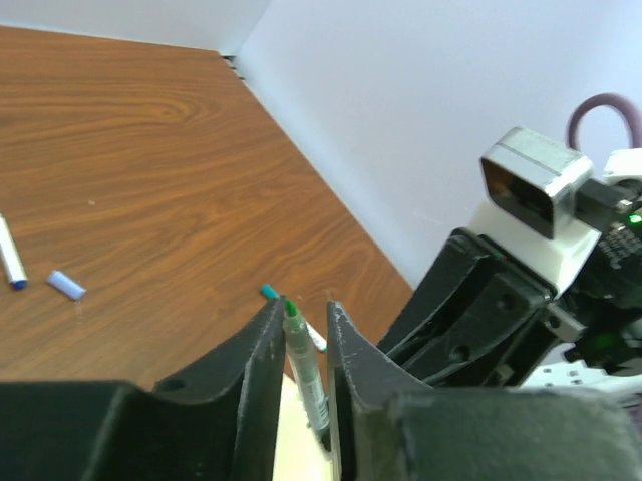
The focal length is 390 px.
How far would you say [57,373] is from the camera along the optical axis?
0.319m

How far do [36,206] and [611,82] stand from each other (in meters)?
0.776

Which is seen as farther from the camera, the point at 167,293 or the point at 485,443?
the point at 167,293

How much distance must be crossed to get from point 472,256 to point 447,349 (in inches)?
1.88

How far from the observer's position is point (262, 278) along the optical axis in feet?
1.739

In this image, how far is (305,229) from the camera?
65.7cm

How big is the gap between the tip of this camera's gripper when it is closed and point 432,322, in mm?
85

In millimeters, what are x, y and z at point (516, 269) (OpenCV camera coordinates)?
(92, 12, 189)

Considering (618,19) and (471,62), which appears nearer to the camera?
(618,19)

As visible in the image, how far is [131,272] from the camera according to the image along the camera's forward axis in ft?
1.347

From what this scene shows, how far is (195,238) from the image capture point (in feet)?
1.613

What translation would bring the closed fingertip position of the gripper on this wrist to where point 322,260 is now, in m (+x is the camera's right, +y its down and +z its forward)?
(0.000, 0.002, 0.493)

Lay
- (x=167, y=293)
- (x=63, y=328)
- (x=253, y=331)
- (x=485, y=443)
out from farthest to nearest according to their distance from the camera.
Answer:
(x=167, y=293)
(x=63, y=328)
(x=253, y=331)
(x=485, y=443)

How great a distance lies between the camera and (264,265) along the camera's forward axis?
545 millimetres

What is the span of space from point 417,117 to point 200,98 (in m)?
0.397

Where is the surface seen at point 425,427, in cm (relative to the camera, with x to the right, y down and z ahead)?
(0.9, 1.7, 3.5)

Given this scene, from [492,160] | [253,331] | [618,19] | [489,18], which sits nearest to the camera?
[253,331]

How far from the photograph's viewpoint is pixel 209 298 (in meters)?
0.455

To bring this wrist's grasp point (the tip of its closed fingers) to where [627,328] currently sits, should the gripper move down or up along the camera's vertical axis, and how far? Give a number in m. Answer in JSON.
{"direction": "down", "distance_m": 0.030}

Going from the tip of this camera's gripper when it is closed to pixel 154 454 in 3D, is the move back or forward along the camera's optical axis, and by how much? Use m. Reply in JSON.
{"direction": "back", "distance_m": 0.101}

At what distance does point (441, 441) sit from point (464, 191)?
2.498 feet

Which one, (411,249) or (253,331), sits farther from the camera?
(411,249)

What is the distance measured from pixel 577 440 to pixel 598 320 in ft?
0.903

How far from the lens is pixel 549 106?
635 millimetres

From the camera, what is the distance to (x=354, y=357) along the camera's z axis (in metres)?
0.094

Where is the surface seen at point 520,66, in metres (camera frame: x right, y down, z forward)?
(0.317, -0.291, 0.636)

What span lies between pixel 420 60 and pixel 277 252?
439 millimetres
